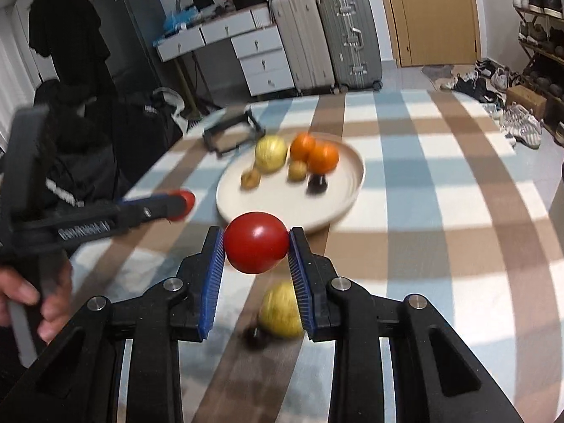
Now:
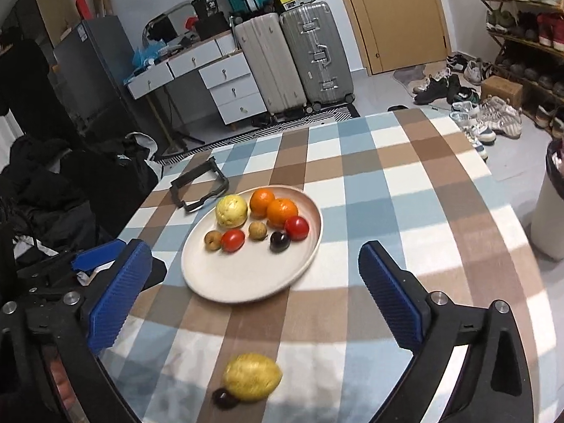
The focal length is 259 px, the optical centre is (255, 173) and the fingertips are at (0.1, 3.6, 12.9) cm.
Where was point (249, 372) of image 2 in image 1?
[293, 301]
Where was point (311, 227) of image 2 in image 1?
[351, 174]
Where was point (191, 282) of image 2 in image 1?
[226, 215]
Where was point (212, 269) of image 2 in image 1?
[249, 204]
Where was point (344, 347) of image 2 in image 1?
[386, 284]
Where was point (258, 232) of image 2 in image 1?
[299, 173]
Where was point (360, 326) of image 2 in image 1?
[400, 266]
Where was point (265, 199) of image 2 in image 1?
[307, 145]
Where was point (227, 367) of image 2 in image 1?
[267, 297]
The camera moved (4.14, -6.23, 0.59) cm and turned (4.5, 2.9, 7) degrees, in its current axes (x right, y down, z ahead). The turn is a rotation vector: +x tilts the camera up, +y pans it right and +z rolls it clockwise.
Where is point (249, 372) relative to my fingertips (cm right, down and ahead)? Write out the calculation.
Same point in image 1: (293, 301)
Lens distortion: too large to triangulate
Estimated depth ≈ 17.8 cm
Right of the camera ≈ -0.6 cm
Down from the camera ≈ 17.5 cm
From the fingertips = (right, down, depth) − fingertips = (-0.6, 17.5, 17.8) − (0.1, 3.6, 12.9) = (-0.7, 13.9, 4.9) cm
Would the fingertips close on that exact spot? no
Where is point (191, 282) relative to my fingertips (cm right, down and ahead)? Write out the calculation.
Same point in image 1: (226, 215)
Lens distortion: too large to triangulate
Estimated depth ≈ 32.4 cm
Right of the camera ≈ -8.8 cm
Down from the camera ≈ 14.9 cm
From the fingertips = (right, down, depth) − fingertips = (-8.8, 14.9, 32.4) − (0.1, 3.6, 12.9) = (-8.9, 11.3, 19.5) cm
Would the fingertips close on that exact spot? no
